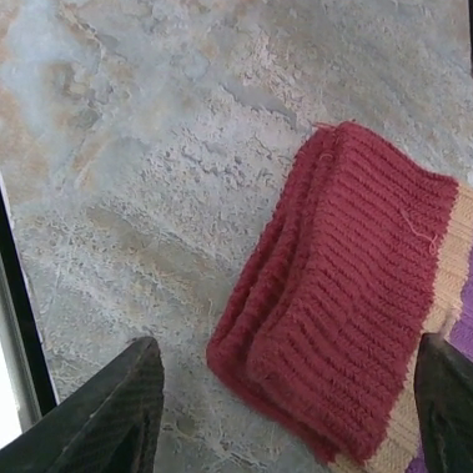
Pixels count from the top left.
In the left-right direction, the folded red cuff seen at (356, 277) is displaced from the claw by 1.6 cm right.
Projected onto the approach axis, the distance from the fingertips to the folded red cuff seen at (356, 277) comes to 2.8 cm.
